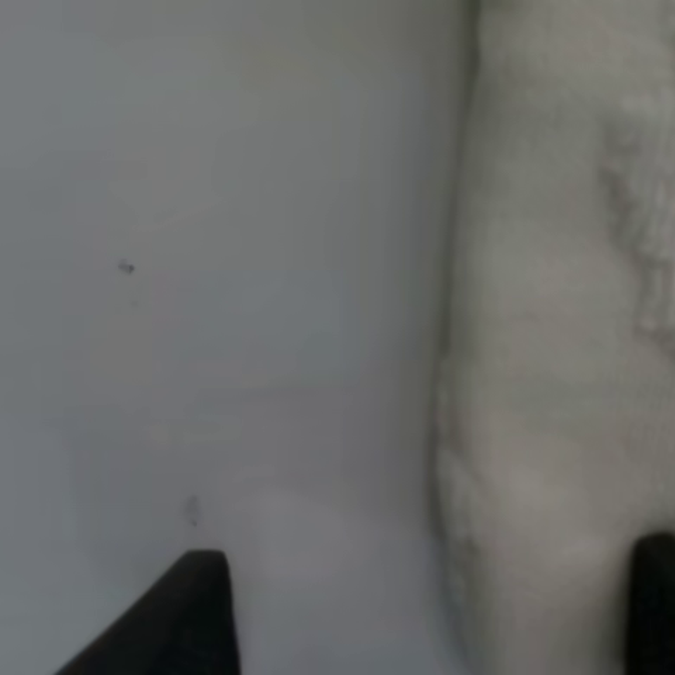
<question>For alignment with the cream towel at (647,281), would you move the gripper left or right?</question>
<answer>Right</answer>
